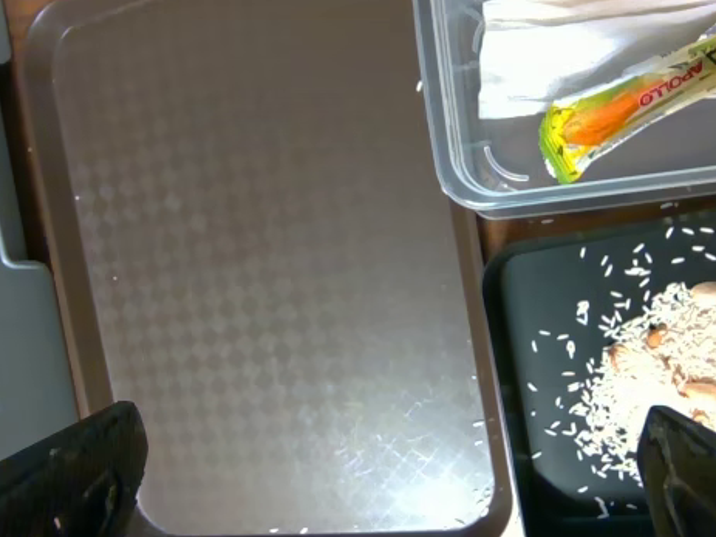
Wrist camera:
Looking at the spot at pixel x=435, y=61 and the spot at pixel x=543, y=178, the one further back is the spot at pixel x=543, y=178.
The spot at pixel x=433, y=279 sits 303 millimeters from the camera.
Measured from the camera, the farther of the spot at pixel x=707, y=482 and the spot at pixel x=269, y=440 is the spot at pixel x=269, y=440.
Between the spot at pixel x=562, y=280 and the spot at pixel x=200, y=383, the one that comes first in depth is the spot at pixel x=562, y=280.
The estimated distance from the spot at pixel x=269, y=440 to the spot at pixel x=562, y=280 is 218 millimeters.
